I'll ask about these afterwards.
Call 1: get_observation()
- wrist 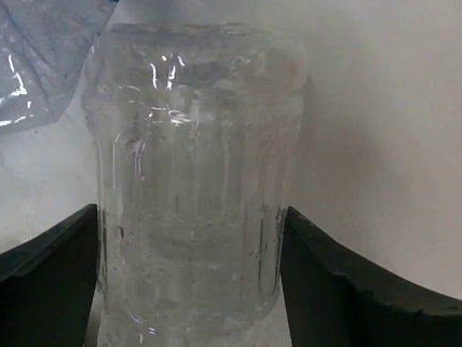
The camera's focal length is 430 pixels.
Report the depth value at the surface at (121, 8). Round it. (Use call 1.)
14 cm
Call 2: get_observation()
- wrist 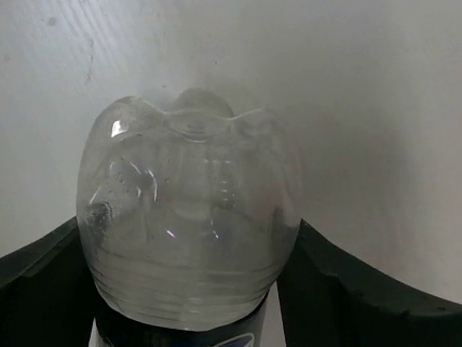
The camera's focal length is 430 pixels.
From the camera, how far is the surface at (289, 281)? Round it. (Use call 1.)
13 cm
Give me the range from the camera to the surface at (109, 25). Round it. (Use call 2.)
14 cm
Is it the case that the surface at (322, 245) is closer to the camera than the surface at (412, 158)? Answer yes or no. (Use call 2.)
yes
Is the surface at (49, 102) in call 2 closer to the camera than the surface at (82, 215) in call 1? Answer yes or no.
no
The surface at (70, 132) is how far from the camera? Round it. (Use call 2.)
15 cm
